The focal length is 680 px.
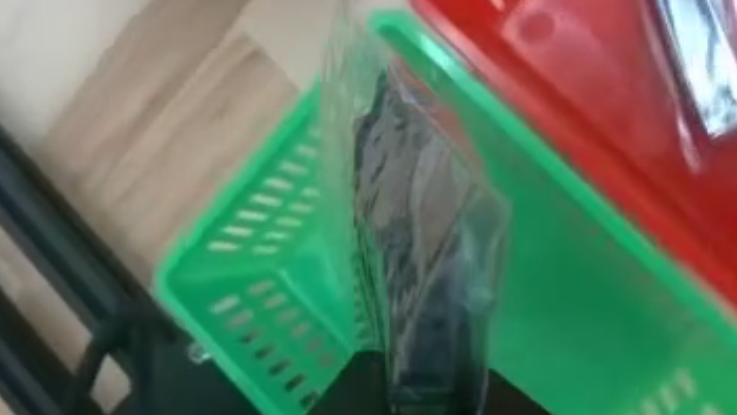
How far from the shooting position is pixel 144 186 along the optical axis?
0.912ft

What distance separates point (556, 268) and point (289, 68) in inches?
4.78

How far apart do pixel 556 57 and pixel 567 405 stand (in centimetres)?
11.8

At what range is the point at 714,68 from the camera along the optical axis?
0.703ft

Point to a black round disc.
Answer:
(411,270)

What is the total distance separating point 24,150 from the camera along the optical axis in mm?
293

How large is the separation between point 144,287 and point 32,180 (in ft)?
0.211

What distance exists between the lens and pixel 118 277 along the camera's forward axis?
10.64 inches

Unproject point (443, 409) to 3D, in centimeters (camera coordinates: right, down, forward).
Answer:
(0.9, 2.4, 7.9)

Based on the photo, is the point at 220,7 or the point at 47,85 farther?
the point at 47,85

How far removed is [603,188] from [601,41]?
0.069 m

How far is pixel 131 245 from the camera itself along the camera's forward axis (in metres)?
0.280

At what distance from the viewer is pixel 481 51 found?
0.188 meters

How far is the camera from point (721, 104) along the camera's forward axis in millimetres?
214

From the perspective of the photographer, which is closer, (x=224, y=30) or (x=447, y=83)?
(x=447, y=83)

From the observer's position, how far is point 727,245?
0.708 feet

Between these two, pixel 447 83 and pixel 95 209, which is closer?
pixel 447 83

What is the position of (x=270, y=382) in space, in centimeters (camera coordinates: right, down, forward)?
(-3.1, 5.5, 20.9)
